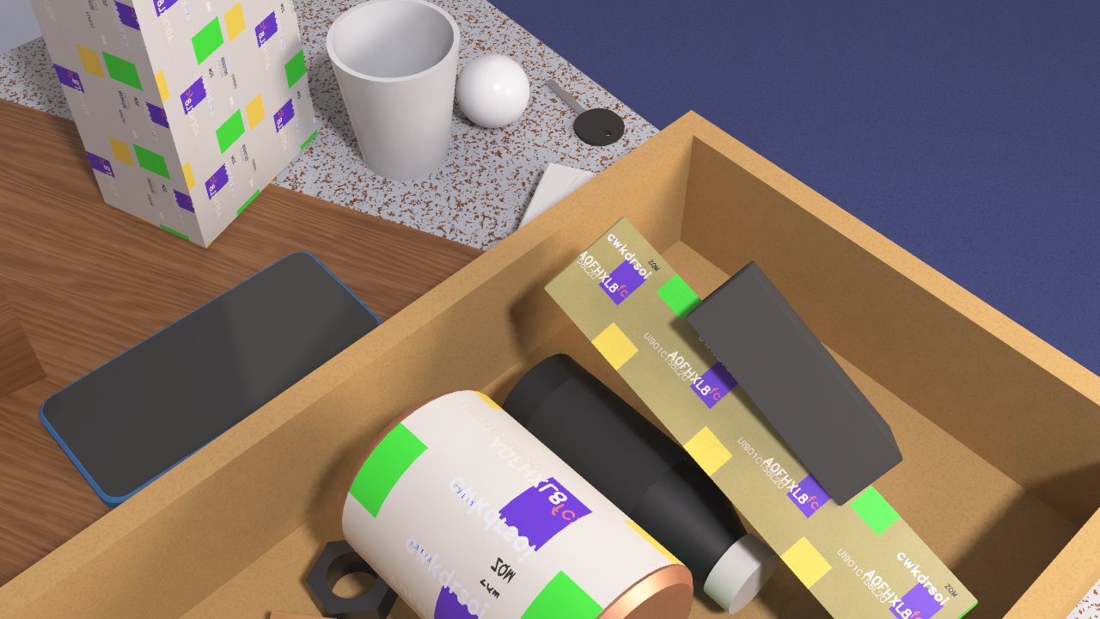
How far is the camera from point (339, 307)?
0.61 m

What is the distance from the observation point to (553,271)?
569 mm

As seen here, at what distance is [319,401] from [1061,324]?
1.27 m

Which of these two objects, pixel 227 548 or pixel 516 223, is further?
pixel 516 223

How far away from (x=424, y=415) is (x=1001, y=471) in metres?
0.27

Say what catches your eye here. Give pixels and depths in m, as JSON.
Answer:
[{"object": "phone", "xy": [203, 375], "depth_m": 0.583}, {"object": "bottle", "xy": [643, 476], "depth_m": 0.503}]

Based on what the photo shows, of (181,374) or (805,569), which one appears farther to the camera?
(181,374)

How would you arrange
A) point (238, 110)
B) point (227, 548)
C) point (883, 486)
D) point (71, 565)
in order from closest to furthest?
1. point (71, 565)
2. point (227, 548)
3. point (883, 486)
4. point (238, 110)

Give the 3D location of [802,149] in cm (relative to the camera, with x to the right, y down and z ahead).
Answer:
(34.4, -21.9, 173.7)

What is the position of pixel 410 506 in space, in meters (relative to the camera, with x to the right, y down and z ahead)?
(-0.047, 0.066, 0.428)

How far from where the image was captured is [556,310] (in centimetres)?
59.3

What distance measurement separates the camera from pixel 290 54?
0.64 m

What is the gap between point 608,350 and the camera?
48.8 centimetres

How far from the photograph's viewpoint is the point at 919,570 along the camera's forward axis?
45.2 centimetres

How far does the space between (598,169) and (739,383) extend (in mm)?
245

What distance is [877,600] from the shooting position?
0.45 meters

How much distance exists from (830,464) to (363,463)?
16.7cm

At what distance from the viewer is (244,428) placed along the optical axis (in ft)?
1.59
